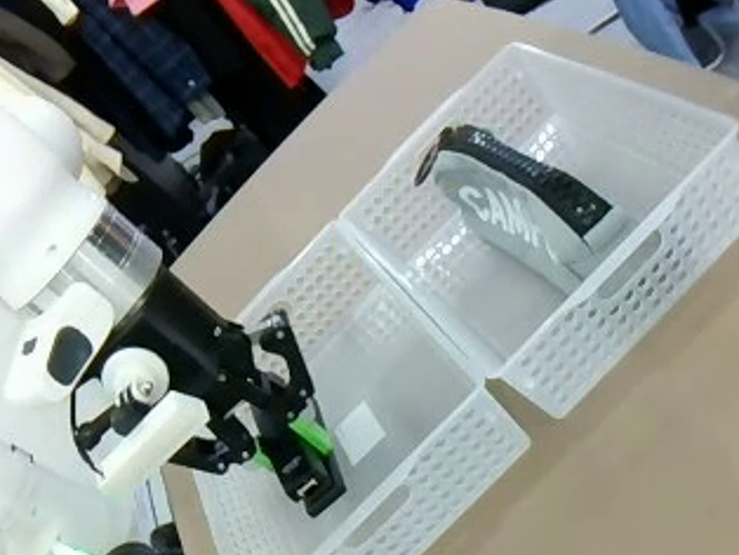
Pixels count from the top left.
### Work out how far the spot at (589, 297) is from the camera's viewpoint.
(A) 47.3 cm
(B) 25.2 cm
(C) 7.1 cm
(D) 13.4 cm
A

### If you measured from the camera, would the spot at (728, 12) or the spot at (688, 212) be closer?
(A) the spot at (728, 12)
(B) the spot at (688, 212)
B

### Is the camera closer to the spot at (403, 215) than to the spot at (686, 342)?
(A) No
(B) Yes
A

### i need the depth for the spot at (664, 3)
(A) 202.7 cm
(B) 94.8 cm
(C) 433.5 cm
A

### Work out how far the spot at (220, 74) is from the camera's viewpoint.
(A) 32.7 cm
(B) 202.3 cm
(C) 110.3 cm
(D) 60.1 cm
B

